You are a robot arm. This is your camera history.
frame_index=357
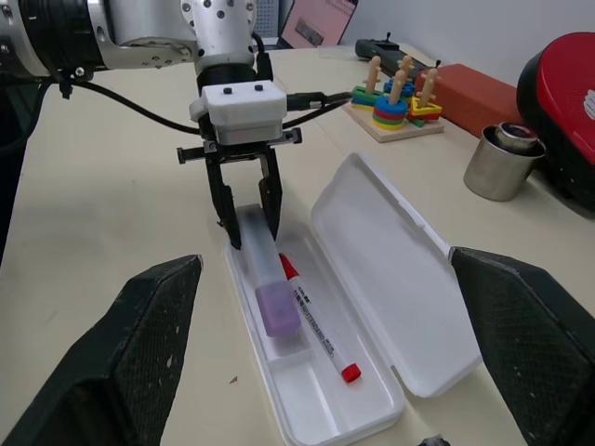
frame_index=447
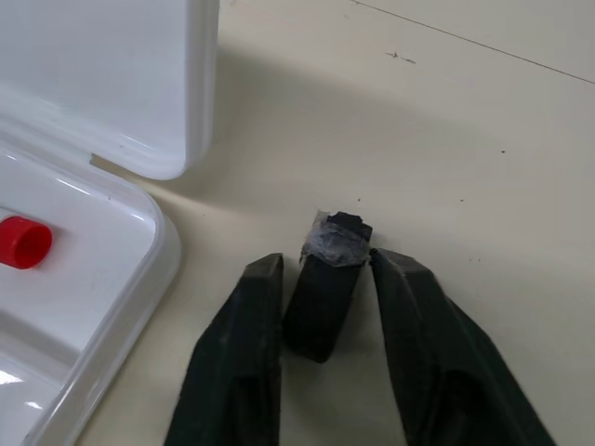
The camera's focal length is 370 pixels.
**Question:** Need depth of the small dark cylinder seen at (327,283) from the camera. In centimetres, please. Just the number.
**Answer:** 9.6

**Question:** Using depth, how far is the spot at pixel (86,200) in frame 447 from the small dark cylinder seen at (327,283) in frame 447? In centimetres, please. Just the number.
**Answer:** 7.8

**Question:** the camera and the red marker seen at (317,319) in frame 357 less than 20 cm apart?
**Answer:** no

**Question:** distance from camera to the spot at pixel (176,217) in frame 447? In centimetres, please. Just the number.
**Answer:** 11.5

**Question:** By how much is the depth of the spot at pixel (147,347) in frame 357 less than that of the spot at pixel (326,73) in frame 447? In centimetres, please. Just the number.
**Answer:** 8.0

